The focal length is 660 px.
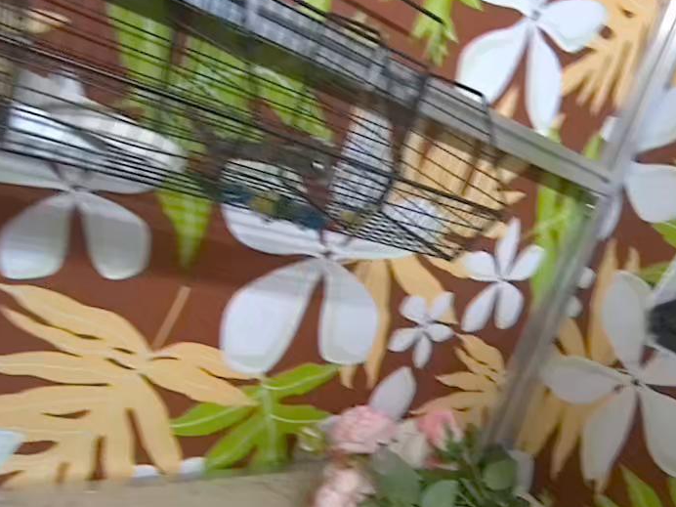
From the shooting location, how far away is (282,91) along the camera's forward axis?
0.588m

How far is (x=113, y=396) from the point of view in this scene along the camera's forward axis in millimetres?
605

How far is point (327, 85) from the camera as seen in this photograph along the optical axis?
60.3 centimetres

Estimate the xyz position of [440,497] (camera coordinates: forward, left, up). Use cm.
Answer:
(66.6, -11.0, -24.6)

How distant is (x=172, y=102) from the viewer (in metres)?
0.547

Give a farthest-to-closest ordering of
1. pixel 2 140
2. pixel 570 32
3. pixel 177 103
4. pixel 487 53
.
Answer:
1. pixel 570 32
2. pixel 487 53
3. pixel 177 103
4. pixel 2 140

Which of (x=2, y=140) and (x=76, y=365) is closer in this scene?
(x=2, y=140)

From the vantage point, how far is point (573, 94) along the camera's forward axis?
78.0 cm

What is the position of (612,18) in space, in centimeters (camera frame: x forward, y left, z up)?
(76.9, -32.0, 25.0)

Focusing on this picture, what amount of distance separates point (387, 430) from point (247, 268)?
0.640 ft

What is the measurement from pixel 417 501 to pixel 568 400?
0.316 m

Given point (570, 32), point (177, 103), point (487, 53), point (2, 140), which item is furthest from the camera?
point (570, 32)

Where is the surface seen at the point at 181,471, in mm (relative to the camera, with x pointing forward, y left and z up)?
(671, 155, -209)

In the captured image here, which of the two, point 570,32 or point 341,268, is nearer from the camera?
point 341,268

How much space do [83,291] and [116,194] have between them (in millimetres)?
78

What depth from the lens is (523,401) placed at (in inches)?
35.82

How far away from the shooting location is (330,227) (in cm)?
49.0

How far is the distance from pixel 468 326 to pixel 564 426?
20.3cm

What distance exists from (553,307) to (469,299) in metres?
0.152

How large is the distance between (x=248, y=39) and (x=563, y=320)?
1.838 feet

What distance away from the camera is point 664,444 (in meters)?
0.737

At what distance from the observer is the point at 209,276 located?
61.6 centimetres

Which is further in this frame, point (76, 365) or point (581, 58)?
point (581, 58)
